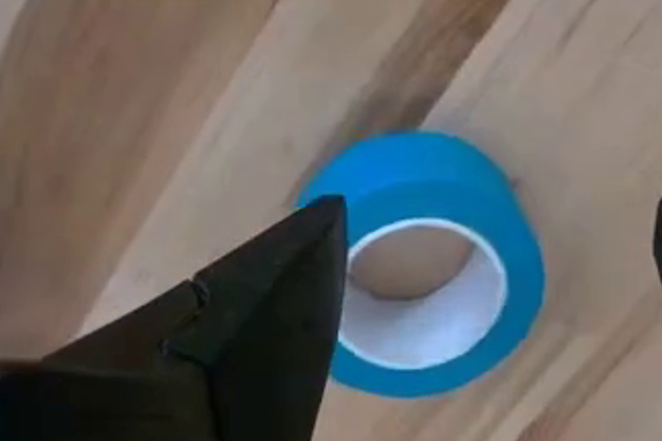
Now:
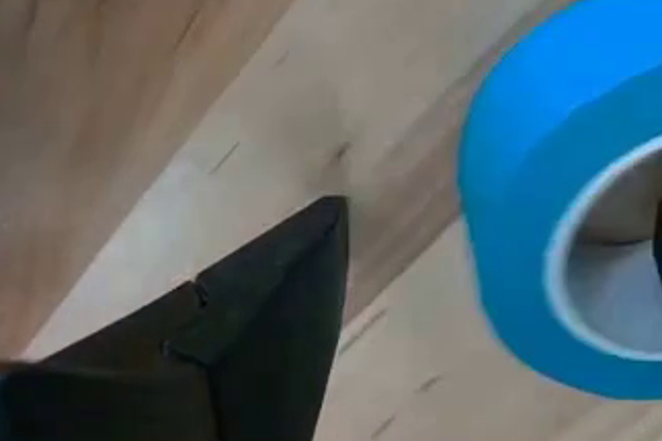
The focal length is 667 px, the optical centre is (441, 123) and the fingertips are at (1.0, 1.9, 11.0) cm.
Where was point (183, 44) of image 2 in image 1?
[109, 209]
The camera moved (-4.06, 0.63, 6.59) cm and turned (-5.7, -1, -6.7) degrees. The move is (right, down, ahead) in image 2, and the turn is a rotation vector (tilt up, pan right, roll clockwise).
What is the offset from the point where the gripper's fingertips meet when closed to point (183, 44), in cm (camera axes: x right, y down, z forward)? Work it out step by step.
Same point in image 1: (109, 209)
Lens distortion: small
Corrected for the turn = (109, 209) rotated by (5.7, 1, 6.7) degrees = (121, 104)
Parallax in x = 121 - 183 = -62 px
Pixels from centre = 121 - 441 = -320 px
Depth = (focal length · move right - pixels from centre · move ahead) / parallax = (667 · (-4.06) - (-320) · 6.59) / (-62) = (-2708.02 - (-2108.8)) / (-62) = -599.22 / (-62) = 9.7 cm
Right of the camera = (x - centre x) · depth / focal length = (183 - 441) · 9.7 / 667 = -3.8 cm
Down from the camera = (y - centre y) · depth / focal length = (44 - 123) · 9.7 / 667 = -1.1 cm
Offset = (right, down, depth) - fingertips = (-3.8, -1.1, 9.7) - (1.0, 1.9, 11.0) = (-4.8, -3.0, -1.3) cm
Would closing now pinch that exact spot? no
